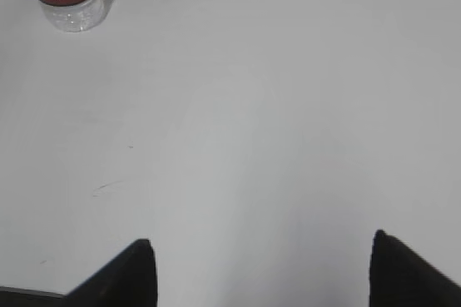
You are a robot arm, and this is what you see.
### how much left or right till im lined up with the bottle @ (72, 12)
About 19.5 centimeters left.

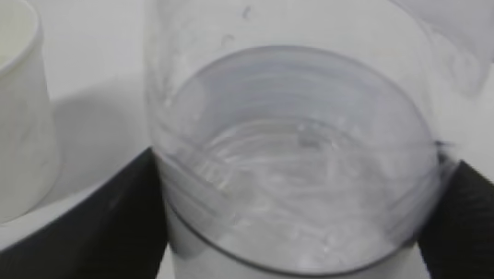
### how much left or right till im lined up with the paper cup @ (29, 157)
About 11.4 centimeters left.

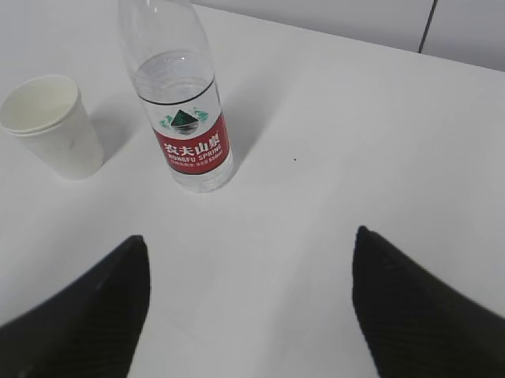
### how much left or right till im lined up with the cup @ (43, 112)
About 19.3 centimeters left.

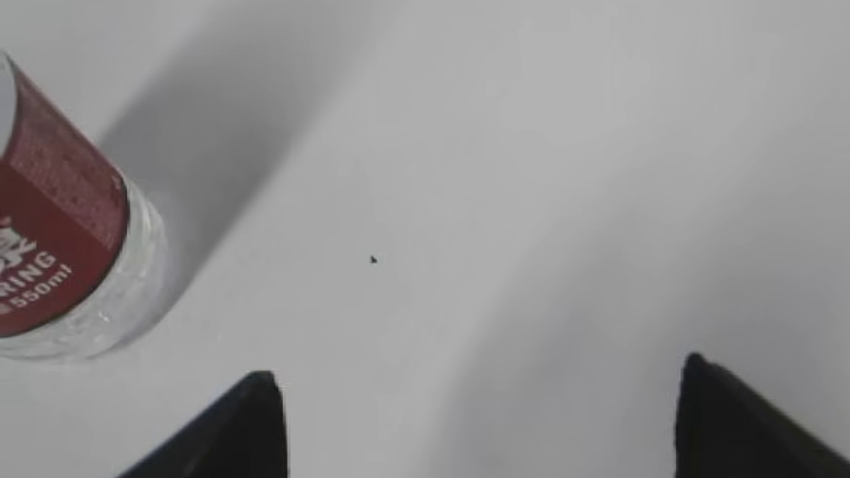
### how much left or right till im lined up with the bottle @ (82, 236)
About 10.3 centimeters left.

